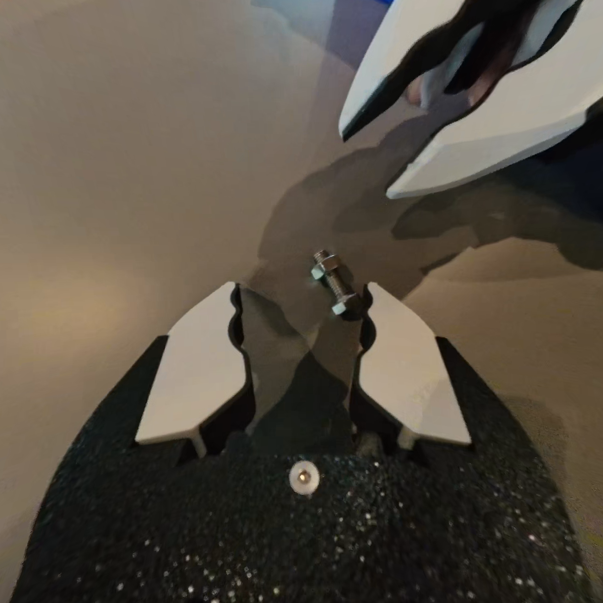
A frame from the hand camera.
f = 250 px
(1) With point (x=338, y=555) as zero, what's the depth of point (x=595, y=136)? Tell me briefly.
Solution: Just about 143 mm.
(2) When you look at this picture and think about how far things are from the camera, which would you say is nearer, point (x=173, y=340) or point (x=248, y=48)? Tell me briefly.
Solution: The closer one is point (x=173, y=340).
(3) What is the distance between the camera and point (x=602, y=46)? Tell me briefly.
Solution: 71 mm, roughly.
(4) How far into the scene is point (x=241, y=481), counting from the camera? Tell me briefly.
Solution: 49 mm, roughly.
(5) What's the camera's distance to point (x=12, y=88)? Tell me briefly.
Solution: Maybe 166 mm.
